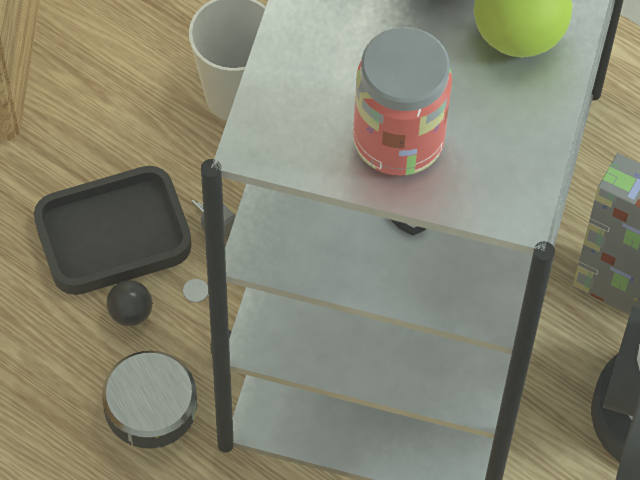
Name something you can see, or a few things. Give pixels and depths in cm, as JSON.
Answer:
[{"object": "coin", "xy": [195, 290], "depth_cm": 216.5}, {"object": "ball", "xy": [129, 303], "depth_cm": 211.5}]

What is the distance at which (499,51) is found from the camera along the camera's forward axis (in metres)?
1.692

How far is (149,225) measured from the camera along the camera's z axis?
7.202 ft

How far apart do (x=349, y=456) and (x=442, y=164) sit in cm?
50.4

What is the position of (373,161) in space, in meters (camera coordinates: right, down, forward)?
(0.038, -0.055, 1.630)

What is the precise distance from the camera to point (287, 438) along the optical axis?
82.24 inches

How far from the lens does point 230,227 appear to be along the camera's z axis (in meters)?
2.184

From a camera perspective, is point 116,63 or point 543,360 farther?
point 116,63

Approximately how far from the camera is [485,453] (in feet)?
6.841

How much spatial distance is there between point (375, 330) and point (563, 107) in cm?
35.7

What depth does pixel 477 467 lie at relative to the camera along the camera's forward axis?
207.9cm

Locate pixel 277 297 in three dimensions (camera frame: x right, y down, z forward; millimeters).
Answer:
(-36, 49, 1968)

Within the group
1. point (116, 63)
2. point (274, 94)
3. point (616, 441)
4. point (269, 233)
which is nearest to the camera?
point (274, 94)

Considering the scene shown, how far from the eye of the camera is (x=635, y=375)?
199.1cm

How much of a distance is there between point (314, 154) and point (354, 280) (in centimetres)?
17.1

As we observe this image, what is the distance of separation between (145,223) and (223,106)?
0.137 meters

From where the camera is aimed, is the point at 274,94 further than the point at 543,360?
No

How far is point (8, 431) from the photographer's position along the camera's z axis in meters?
2.099
